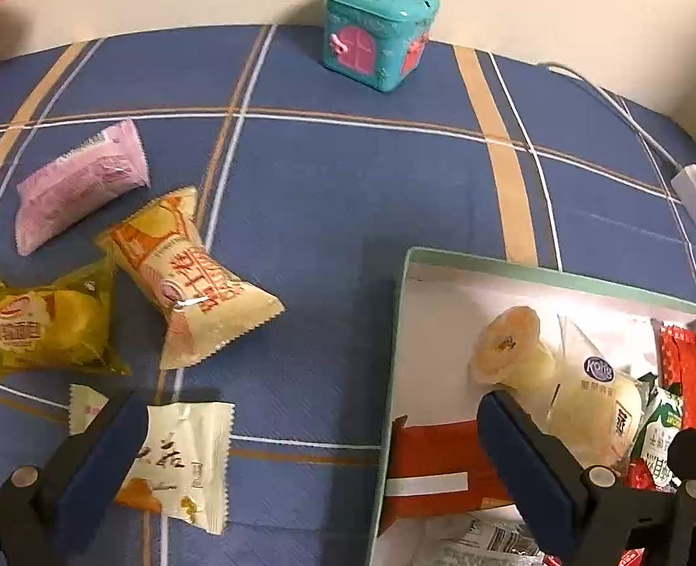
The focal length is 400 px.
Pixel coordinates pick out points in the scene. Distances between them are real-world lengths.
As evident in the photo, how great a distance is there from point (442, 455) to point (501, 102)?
0.32 m

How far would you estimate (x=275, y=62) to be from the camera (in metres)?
0.32

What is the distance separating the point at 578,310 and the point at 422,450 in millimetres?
159

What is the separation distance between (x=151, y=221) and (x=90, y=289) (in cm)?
5.0

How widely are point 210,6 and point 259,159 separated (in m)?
0.23

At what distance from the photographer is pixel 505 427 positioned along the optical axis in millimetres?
93

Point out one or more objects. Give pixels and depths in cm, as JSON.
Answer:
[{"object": "tablecloth", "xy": [325, 199], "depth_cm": 25.3}, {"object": "red-orange packet", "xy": [441, 473], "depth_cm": 15.4}]

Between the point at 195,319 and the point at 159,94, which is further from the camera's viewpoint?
the point at 159,94

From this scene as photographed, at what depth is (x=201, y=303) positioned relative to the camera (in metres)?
0.18

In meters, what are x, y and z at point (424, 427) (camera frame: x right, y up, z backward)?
(0.035, -0.064, -0.167)

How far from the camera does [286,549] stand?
163 mm

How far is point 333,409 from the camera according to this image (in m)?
0.20

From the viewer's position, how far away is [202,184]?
24.7 cm

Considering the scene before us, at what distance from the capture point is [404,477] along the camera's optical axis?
6.17 inches

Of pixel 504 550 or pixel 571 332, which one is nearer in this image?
pixel 504 550

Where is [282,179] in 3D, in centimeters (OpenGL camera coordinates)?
(-4.3, 6.9, -25.6)

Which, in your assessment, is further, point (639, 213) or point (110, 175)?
point (639, 213)

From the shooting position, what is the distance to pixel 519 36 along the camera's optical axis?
355mm
